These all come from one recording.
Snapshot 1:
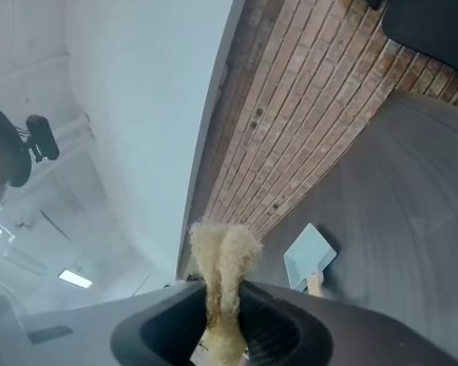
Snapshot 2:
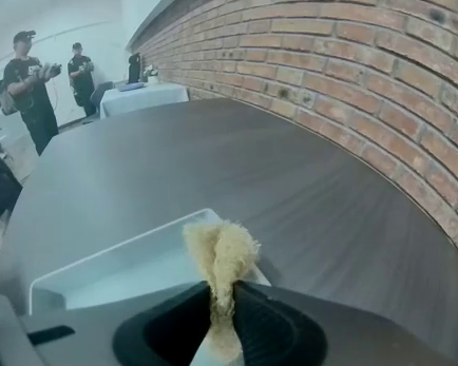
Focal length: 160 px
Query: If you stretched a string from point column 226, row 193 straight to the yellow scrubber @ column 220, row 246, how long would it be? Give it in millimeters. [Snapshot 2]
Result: approximately 126mm
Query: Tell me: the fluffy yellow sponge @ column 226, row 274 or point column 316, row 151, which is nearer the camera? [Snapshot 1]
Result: the fluffy yellow sponge @ column 226, row 274
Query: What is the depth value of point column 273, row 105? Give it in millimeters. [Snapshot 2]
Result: approximately 582mm
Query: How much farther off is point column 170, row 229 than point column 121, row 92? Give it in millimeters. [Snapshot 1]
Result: approximately 778mm
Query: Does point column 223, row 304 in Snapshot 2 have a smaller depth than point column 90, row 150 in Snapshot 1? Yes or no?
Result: yes
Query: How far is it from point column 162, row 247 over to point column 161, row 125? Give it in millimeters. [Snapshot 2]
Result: approximately 384mm
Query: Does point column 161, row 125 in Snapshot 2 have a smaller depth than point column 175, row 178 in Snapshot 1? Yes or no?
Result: yes
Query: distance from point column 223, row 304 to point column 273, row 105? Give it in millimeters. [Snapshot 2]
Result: approximately 648mm
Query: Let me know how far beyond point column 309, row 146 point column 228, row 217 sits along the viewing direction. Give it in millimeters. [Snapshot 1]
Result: approximately 568mm
